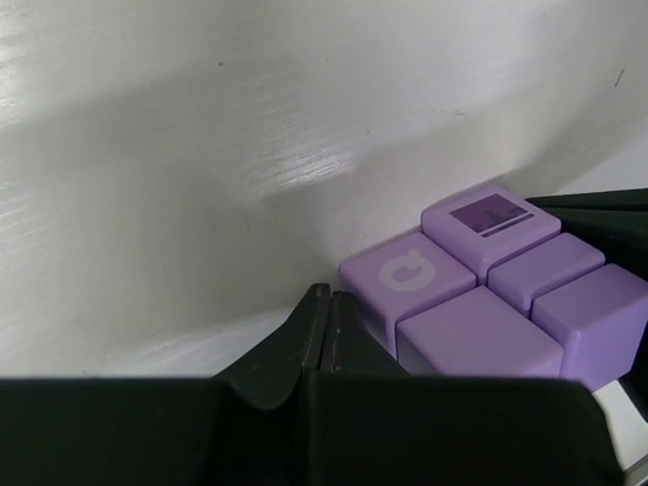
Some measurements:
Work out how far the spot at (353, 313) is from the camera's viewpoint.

The camera is 12 centimetres from the spot at (353, 313).

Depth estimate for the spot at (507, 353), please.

I'd estimate 11 centimetres.

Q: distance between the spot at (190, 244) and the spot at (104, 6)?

Around 6 centimetres.

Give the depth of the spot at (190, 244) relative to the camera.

Close to 13 centimetres.

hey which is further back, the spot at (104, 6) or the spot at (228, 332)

The spot at (228, 332) is further away.

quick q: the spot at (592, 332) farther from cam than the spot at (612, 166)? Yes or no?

No

